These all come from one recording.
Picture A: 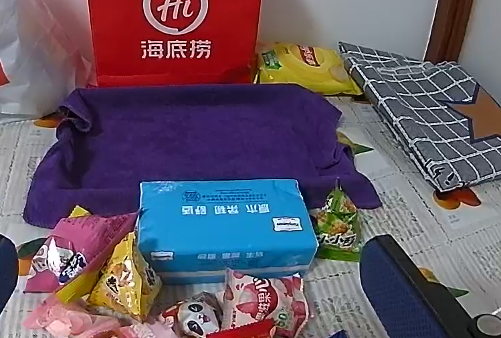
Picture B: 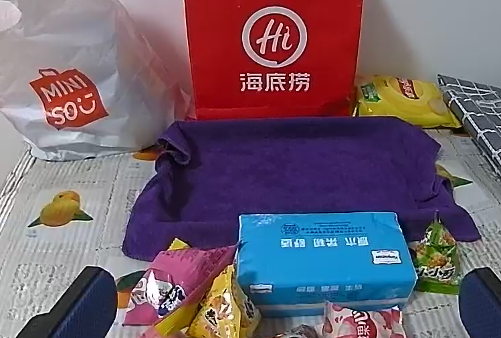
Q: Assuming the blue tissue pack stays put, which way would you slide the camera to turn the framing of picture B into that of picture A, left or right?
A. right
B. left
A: A
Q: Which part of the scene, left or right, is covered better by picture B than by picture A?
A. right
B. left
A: B
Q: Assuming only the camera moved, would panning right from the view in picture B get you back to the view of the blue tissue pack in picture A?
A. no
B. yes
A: B
